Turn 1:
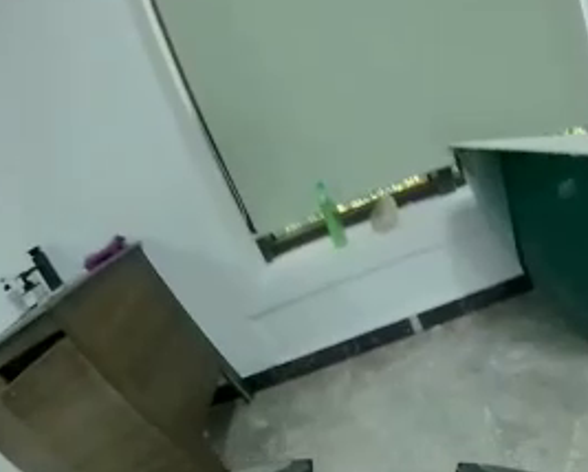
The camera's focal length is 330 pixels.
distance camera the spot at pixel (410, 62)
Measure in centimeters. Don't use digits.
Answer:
one hundred thirteen centimetres
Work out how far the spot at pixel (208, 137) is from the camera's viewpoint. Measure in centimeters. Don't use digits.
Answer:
one hundred twenty-nine centimetres
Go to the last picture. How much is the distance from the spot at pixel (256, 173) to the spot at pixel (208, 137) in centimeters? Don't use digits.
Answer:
twenty-two centimetres
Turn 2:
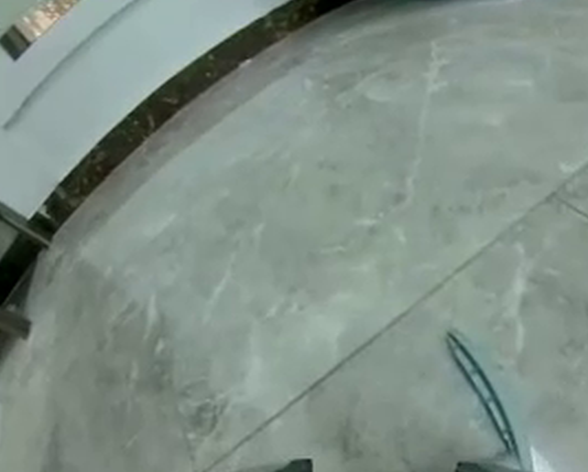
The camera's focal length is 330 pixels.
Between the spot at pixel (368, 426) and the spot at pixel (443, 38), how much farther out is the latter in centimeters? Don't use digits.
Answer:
thirty-five centimetres
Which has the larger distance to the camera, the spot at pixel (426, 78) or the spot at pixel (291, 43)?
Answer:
the spot at pixel (291, 43)
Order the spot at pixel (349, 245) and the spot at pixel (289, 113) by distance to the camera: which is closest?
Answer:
the spot at pixel (349, 245)
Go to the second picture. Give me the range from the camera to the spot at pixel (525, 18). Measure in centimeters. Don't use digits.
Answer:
fifty centimetres
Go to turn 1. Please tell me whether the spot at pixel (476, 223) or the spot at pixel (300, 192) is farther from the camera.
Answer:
the spot at pixel (300, 192)
